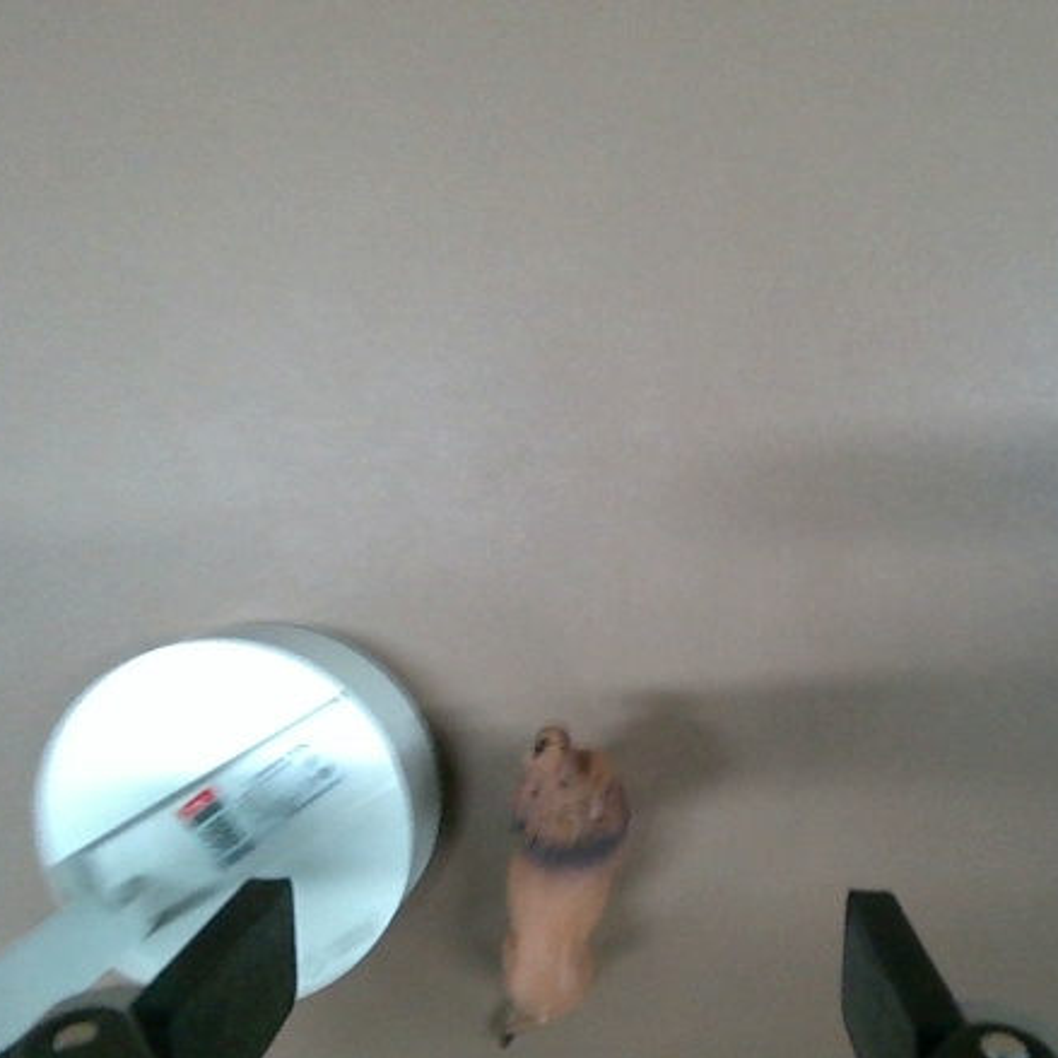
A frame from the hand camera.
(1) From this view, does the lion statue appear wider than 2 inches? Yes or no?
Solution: No
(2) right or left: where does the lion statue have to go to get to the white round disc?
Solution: Left
